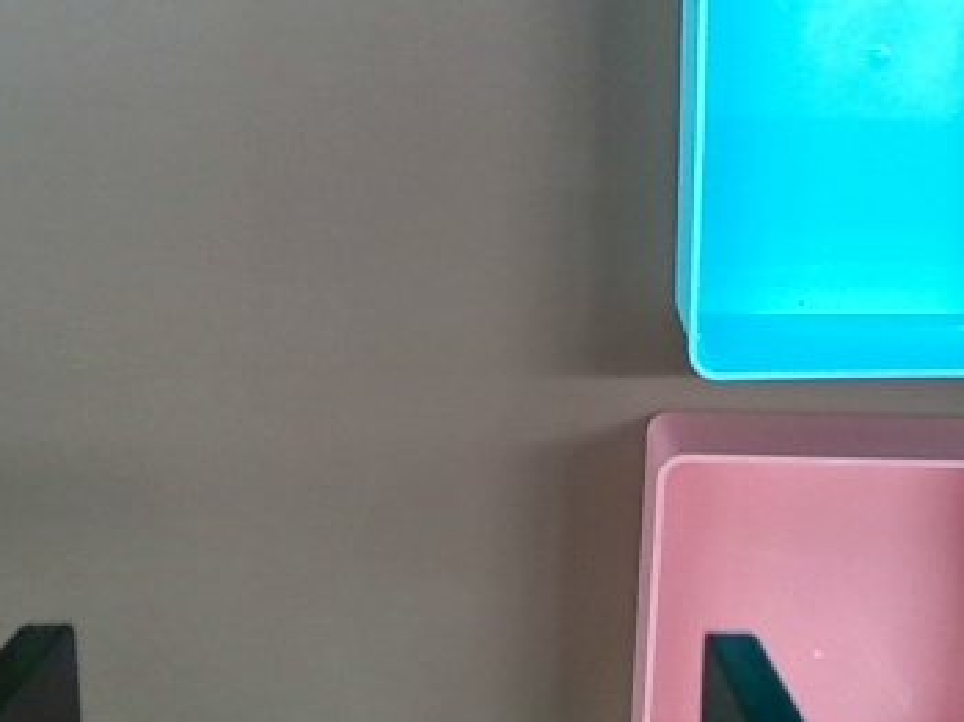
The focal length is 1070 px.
- Along the approach vector, what's the offset from the TCP to the blue bin at <692, 48>?
- ~39.7cm.
- Should the arm shift up or down, in the image from its camera, to be aimed at the blue bin at <692, 48>?
- Up.
- Is the target, the blue bin at <692, 48>, left or right of where the fingers are?
- Right.
